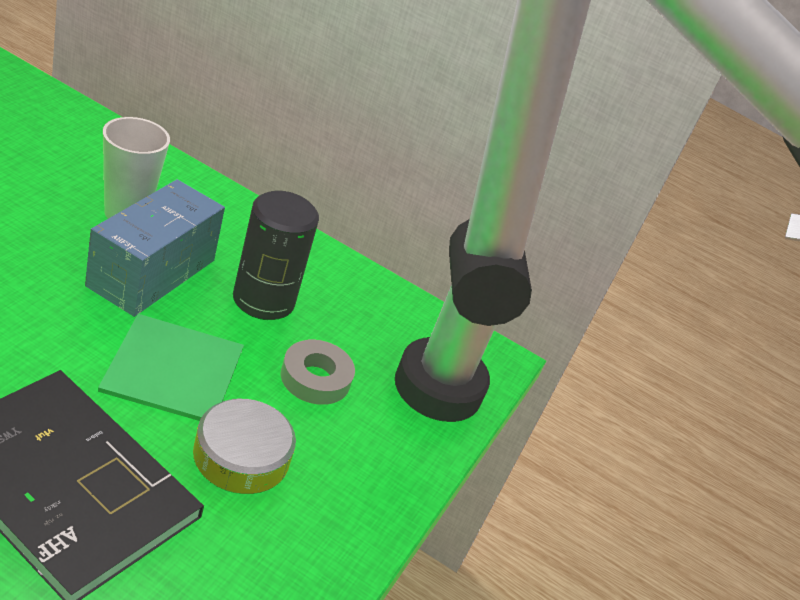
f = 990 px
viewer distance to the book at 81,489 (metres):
0.780
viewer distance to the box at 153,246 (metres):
0.939
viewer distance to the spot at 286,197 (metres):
0.975
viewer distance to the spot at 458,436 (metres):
0.965
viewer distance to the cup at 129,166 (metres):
1.009
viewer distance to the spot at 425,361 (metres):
0.970
